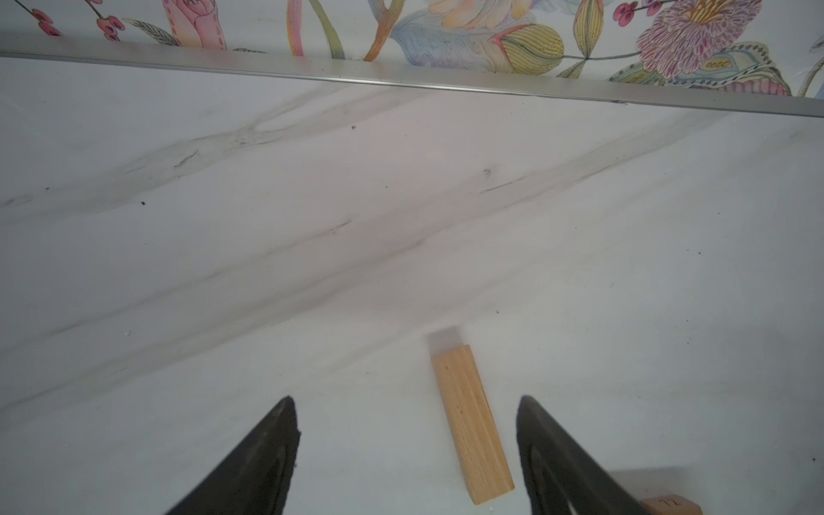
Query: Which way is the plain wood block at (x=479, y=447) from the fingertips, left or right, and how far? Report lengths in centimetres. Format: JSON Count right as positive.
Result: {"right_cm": 4.2}
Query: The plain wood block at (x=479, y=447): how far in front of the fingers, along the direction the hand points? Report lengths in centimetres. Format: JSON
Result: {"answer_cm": 3.8}
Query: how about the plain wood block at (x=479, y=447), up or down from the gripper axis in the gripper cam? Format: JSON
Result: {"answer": "down"}
